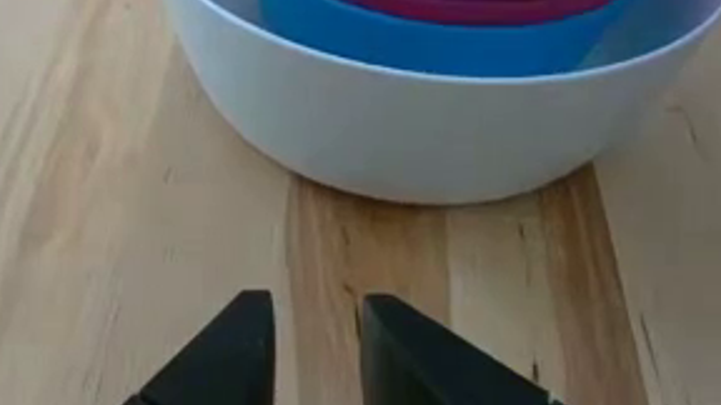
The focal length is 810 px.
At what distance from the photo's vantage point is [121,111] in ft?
0.807

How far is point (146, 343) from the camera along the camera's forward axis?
0.191 m

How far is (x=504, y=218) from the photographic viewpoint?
230mm

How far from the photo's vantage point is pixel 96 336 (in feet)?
0.627

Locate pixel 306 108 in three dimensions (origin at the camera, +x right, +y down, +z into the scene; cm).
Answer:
(-1.3, -2.2, 19.4)

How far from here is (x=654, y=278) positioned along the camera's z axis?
0.724ft

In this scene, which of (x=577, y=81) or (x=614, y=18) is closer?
(x=577, y=81)

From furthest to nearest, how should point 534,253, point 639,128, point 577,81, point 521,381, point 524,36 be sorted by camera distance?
point 639,128 > point 534,253 > point 524,36 > point 577,81 > point 521,381

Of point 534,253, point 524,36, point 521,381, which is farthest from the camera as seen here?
point 534,253

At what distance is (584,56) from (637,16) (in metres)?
0.028

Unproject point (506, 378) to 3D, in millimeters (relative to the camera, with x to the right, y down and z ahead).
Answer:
(14, 17, 81)

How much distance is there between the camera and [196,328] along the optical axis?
0.195 meters

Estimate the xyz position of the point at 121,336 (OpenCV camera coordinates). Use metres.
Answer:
(-0.059, 0.033, 0.192)

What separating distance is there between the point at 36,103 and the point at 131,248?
7.0 centimetres

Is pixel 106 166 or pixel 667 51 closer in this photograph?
pixel 667 51

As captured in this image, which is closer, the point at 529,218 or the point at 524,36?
the point at 524,36

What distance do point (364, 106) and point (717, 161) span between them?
12.5cm

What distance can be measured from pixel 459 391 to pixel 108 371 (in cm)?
12.9

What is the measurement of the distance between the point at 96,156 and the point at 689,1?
0.167 meters

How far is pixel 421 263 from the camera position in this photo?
0.711ft

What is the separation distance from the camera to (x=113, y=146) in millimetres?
235

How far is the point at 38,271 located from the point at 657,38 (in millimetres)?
175

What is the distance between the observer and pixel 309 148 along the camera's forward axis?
20.9 centimetres
